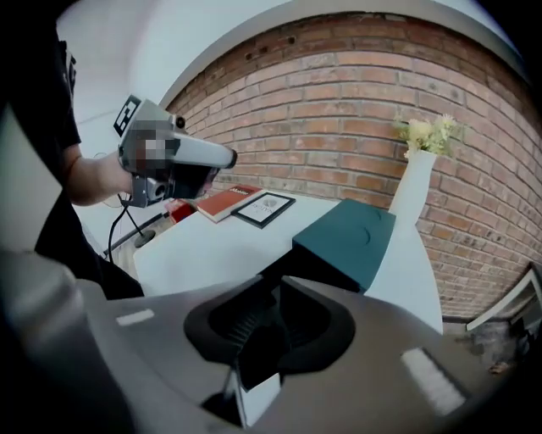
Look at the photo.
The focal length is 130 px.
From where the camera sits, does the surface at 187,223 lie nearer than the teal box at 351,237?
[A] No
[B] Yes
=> [A]
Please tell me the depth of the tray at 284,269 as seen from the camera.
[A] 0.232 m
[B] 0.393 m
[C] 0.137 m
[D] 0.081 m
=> [A]
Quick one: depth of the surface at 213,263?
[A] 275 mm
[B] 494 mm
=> [A]
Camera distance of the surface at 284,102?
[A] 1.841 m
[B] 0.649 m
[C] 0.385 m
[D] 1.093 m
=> [C]
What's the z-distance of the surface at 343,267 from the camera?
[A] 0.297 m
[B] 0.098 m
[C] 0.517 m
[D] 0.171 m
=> [D]
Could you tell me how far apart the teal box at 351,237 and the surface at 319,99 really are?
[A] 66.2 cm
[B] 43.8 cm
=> [B]
